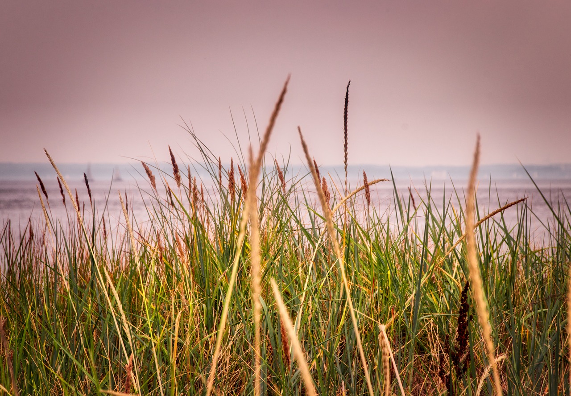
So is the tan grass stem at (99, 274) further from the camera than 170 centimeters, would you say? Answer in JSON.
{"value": false}
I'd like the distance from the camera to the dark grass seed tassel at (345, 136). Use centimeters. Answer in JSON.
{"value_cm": 110.1}
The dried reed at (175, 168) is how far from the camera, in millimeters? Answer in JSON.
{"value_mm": 1196}
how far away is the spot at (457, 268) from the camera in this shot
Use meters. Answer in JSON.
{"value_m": 1.217}
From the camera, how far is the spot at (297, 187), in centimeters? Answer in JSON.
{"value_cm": 144.2}
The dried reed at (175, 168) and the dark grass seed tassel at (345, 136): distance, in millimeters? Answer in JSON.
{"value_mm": 465}
